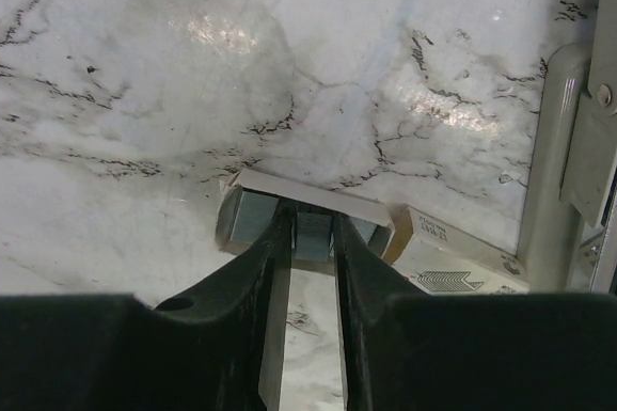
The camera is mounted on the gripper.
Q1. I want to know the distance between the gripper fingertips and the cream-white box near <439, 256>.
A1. 0.046m.

